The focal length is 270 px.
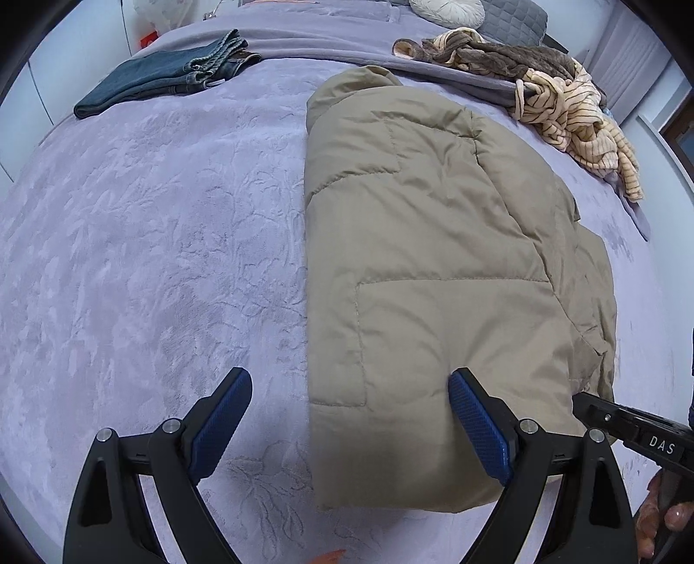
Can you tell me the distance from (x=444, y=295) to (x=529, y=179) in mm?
127

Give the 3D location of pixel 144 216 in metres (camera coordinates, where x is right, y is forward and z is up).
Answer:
(-0.206, 0.202, 0.081)

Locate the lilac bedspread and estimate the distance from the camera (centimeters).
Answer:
(152,239), 19.8 centimeters

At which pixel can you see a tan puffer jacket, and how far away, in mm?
(433, 242), 131 mm

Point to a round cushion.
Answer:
(446,6)

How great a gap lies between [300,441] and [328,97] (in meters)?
0.285

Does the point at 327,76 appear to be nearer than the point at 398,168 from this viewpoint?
No

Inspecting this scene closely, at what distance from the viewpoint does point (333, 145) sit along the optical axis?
16.3 centimetres

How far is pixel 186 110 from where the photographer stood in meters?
0.251

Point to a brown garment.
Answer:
[498,52]

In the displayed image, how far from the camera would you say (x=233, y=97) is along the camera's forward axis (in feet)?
0.928

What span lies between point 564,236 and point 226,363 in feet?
0.891

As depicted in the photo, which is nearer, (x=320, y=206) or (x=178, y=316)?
(x=320, y=206)

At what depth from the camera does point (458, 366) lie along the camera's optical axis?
0.112 meters

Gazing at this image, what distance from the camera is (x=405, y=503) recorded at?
3.92 inches

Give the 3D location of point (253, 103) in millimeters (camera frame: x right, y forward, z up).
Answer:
(-131, 280, 265)

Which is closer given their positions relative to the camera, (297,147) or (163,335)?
(163,335)

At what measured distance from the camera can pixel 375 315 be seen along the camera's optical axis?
12.3cm

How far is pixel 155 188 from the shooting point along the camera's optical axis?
0.211m

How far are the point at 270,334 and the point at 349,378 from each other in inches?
3.79

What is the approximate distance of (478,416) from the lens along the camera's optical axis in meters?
0.079
